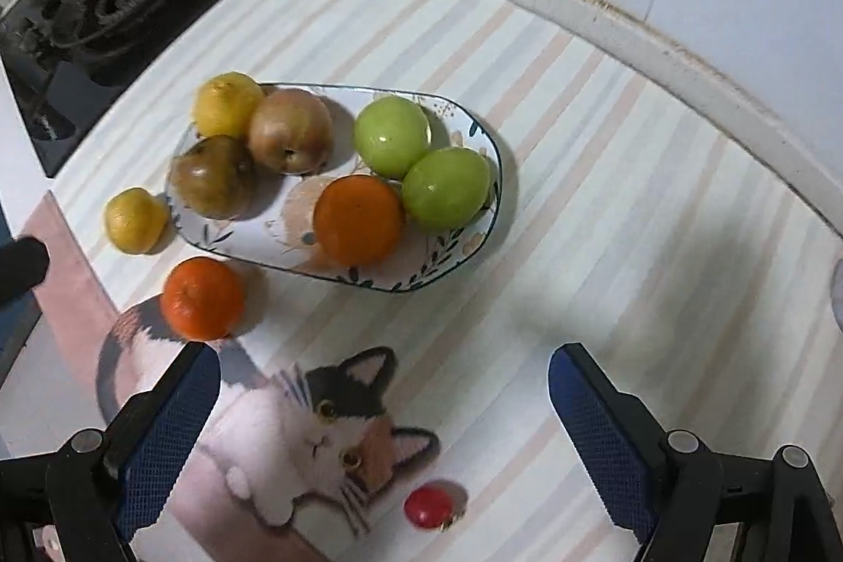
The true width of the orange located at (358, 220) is 61 millimetres.
